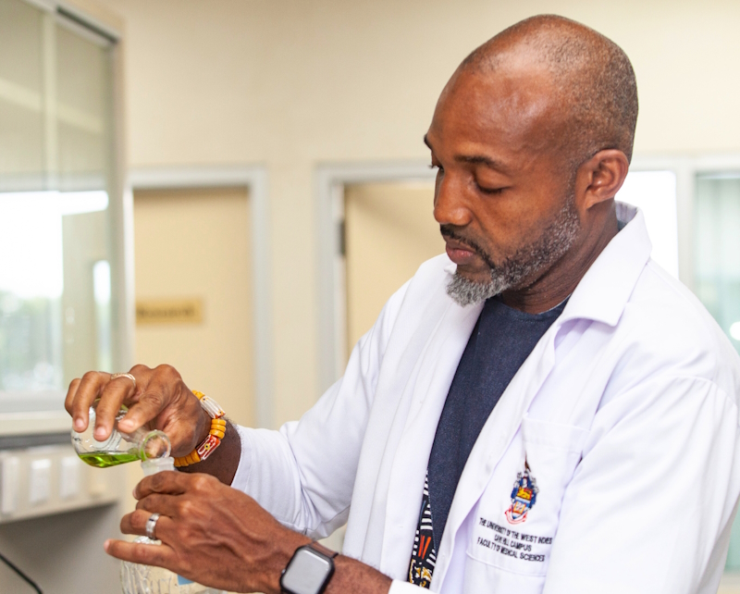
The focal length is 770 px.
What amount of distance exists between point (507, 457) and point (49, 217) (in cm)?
149

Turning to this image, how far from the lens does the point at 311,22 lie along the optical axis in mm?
3404

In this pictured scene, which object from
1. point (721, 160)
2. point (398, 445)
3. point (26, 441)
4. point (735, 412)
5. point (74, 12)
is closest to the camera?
point (735, 412)

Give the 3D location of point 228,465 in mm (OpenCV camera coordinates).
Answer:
(-225, 268, 1229)

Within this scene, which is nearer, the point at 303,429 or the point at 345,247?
the point at 303,429

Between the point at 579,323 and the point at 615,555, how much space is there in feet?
1.14

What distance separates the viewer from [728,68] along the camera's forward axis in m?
3.27

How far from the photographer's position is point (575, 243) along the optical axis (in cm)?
120

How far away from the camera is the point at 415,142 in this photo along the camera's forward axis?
11.0ft

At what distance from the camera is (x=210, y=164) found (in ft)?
11.2

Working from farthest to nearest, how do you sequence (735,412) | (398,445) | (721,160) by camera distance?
(721,160) → (398,445) → (735,412)

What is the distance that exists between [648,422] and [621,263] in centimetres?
29

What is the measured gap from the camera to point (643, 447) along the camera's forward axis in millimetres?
920

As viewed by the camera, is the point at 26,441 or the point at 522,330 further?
the point at 26,441

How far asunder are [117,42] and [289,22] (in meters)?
1.29

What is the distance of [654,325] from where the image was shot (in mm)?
1026

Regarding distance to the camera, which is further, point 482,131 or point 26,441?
point 26,441

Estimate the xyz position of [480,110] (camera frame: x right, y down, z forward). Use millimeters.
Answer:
(158, -267, 1110)

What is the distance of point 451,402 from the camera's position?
124cm

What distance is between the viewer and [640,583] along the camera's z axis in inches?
34.4

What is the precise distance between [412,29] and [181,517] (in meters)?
2.93

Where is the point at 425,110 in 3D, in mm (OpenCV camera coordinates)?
(242, -807, 3354)

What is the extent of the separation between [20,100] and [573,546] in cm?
174
